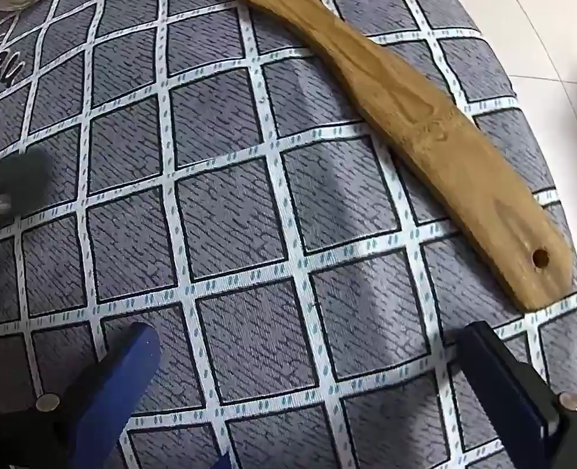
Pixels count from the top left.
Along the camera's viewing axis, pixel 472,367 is 4.1 in out.
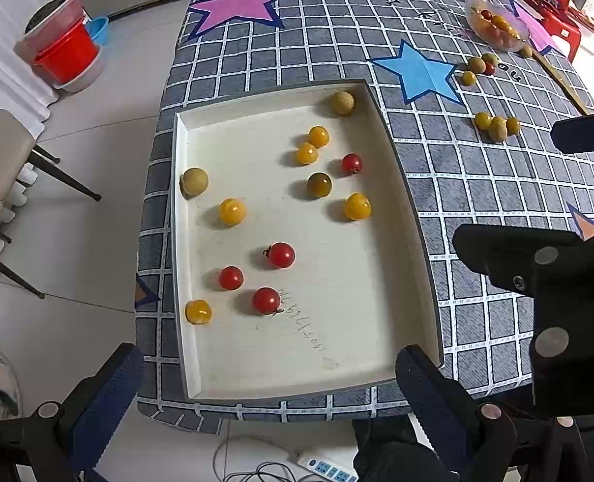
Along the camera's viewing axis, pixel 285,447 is 27.0 in out.
